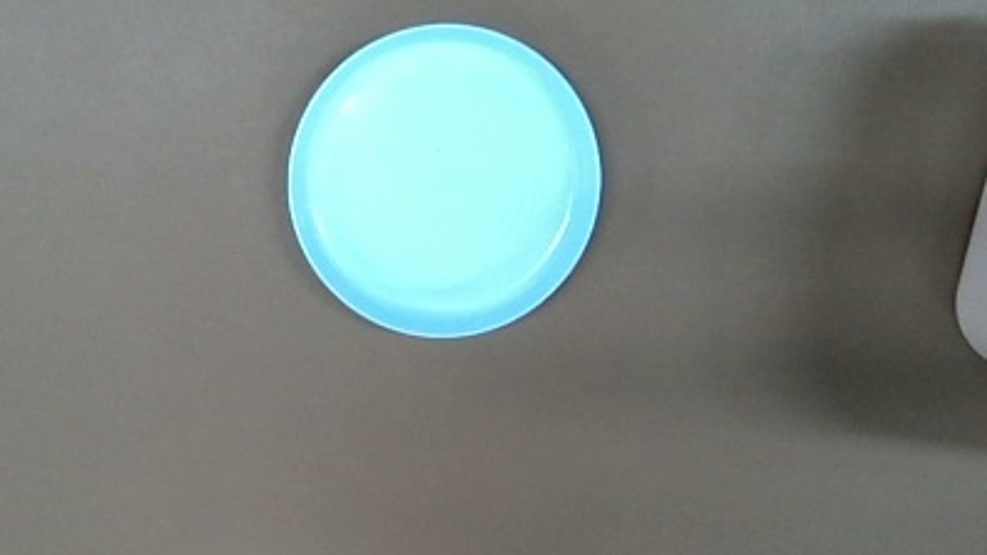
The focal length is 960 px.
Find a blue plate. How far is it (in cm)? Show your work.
Position in the image: (442, 173)
Edges: (289, 181), (600, 181)
Apparent span = 600 - 289 = 311 px
True span ≈ 18.5 cm
Depth = focal length * true span / apparent span = 960 * 18.5 / 311 = 57.1 cm
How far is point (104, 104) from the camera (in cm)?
58.5
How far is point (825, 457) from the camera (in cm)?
61.2
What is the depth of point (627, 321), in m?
0.599
